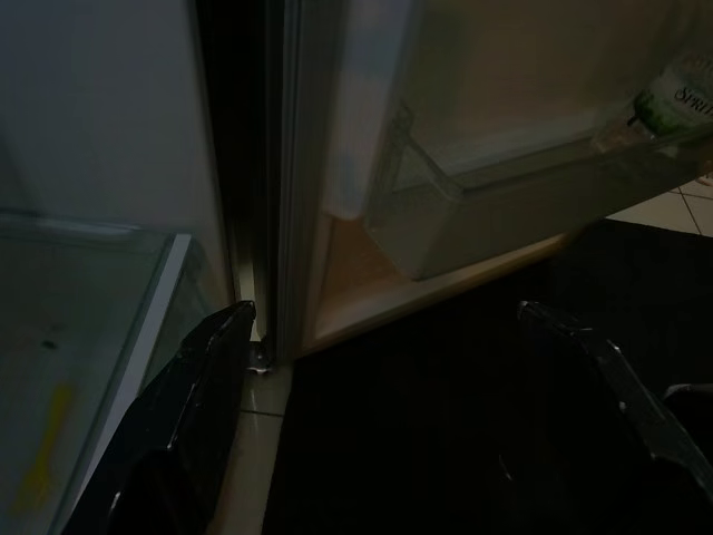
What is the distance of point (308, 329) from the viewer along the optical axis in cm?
52.9

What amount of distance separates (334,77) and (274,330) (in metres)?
0.329

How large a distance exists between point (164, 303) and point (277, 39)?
7.36 inches

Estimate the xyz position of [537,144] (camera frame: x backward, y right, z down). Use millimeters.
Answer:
(-479, 187, -129)

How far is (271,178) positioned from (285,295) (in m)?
0.161

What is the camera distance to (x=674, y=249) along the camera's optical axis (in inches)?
33.55

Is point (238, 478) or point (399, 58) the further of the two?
point (238, 478)

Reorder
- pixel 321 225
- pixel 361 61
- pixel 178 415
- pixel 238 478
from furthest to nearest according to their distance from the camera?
pixel 238 478 → pixel 321 225 → pixel 361 61 → pixel 178 415

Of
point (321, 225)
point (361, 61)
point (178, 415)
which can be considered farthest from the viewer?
point (321, 225)

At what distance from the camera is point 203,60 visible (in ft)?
0.815

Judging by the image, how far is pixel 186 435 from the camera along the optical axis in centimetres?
6.8

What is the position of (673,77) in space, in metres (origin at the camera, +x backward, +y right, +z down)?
(-0.455, 0.315, -0.190)

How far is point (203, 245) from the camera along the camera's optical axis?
1.191 feet

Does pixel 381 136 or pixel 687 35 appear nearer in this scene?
pixel 381 136

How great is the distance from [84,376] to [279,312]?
18.3cm

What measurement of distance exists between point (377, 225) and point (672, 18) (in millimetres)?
345

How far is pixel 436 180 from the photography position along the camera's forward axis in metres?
0.319

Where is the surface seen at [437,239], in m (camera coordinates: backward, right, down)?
(-0.347, 0.058, -0.020)

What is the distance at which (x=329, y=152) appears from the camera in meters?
0.299

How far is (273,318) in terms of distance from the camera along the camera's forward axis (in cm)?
49.6

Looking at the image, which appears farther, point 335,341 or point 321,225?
point 335,341

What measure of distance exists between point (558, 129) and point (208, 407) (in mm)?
497

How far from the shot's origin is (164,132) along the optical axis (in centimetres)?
27.2
